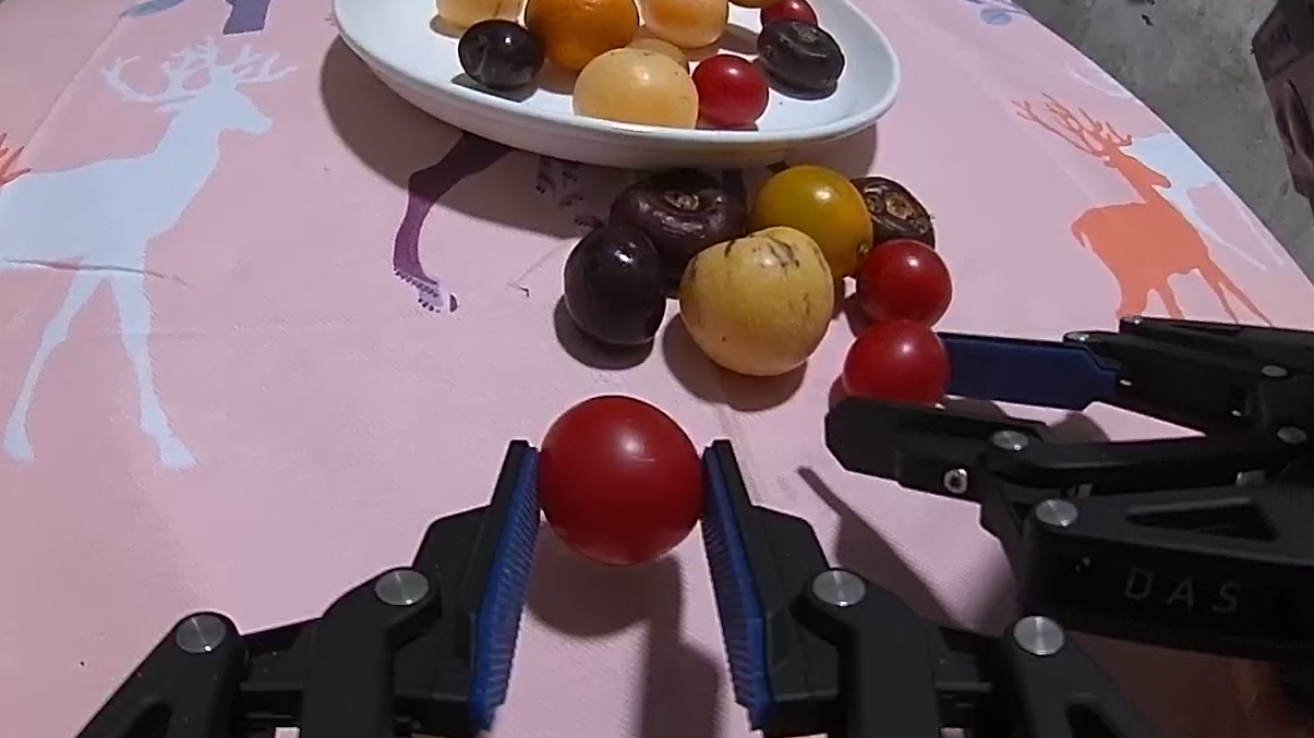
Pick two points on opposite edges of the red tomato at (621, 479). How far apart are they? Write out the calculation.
Actual size ≈ 3.1 cm
Edge pixels: (621, 396), (621, 566)
Apparent size = 566 - 396 = 170 px
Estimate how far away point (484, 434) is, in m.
0.160
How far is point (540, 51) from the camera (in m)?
0.246
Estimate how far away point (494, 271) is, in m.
0.200
